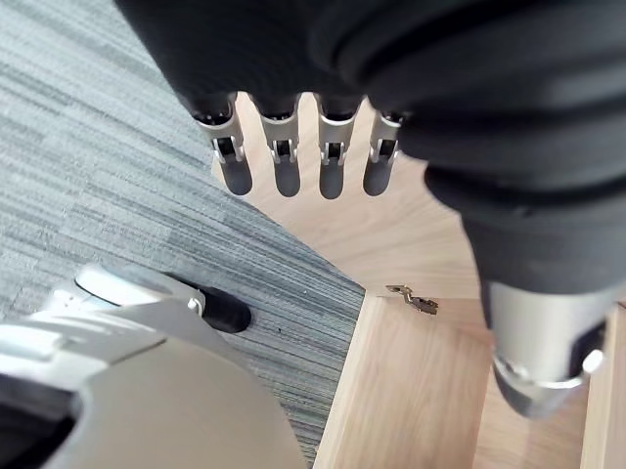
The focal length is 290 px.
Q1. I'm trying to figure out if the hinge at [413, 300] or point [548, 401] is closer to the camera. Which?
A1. Point [548, 401]

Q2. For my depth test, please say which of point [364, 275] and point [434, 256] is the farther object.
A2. Point [364, 275]

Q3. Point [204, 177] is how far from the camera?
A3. Approximately 0.598 m

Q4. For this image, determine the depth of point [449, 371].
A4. Approximately 0.679 m

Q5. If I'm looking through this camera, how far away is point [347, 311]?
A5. Approximately 0.683 m

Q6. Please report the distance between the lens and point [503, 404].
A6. Approximately 0.669 m

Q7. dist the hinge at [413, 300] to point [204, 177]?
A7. Approximately 0.472 m

